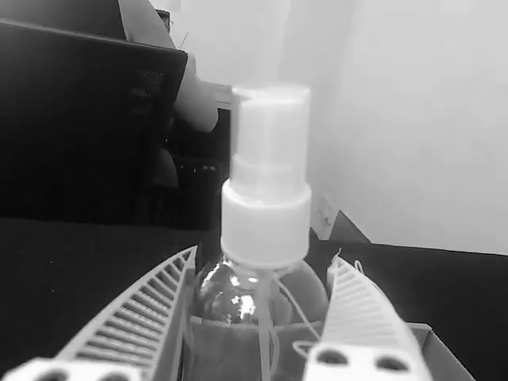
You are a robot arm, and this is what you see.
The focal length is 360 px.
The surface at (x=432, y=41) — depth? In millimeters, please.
985 millimetres
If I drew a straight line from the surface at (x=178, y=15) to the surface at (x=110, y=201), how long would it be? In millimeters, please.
1511 millimetres
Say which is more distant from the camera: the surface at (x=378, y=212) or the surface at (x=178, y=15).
the surface at (x=178, y=15)
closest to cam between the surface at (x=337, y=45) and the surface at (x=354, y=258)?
the surface at (x=354, y=258)
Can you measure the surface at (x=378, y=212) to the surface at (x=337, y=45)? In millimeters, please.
736 millimetres
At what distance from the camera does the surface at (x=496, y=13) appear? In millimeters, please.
801 millimetres
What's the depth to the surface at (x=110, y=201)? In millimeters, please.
592 millimetres
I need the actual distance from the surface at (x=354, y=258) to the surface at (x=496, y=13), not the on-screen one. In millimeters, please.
755 millimetres
